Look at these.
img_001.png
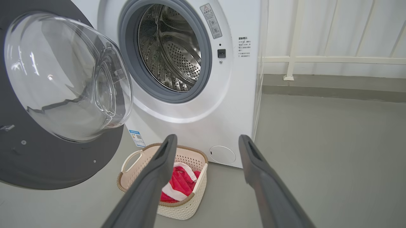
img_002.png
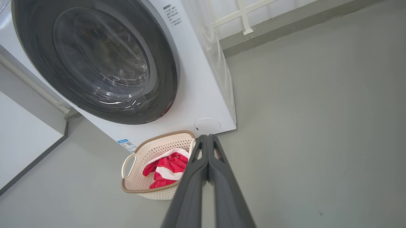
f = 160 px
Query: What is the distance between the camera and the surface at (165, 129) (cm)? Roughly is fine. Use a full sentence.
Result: The range from the camera to the surface at (165, 129) is 70 cm.
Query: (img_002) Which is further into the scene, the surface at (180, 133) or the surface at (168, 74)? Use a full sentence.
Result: Measured from the camera, the farther of the surface at (180, 133) and the surface at (168, 74) is the surface at (180, 133).
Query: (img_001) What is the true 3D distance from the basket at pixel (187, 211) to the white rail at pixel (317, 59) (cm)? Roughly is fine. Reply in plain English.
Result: Straight-line distance, the basket at pixel (187, 211) to the white rail at pixel (317, 59): 131 cm.
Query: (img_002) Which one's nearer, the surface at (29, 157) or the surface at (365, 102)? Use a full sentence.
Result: Between the surface at (365, 102) and the surface at (29, 157), the nearer to the camera turns out to be the surface at (365, 102).
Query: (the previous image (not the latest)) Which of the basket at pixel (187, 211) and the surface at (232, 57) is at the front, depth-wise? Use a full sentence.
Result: Of the basket at pixel (187, 211) and the surface at (232, 57), the shallower in depth is the surface at (232, 57).
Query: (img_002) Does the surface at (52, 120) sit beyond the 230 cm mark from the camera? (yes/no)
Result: no
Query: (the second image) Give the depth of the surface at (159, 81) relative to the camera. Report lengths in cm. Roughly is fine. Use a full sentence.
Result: Seen from the camera, the surface at (159, 81) lies at a depth of 49 cm.
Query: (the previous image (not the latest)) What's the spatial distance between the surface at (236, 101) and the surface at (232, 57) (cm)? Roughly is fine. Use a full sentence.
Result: Measured point to point, the surface at (236, 101) and the surface at (232, 57) are 13 cm apart.
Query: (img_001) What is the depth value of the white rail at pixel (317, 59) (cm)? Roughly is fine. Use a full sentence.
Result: The white rail at pixel (317, 59) has a depth from the camera of 110 cm.
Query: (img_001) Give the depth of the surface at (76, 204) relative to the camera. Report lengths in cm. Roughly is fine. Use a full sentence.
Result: The camera sees the surface at (76, 204) at a depth of 64 cm.
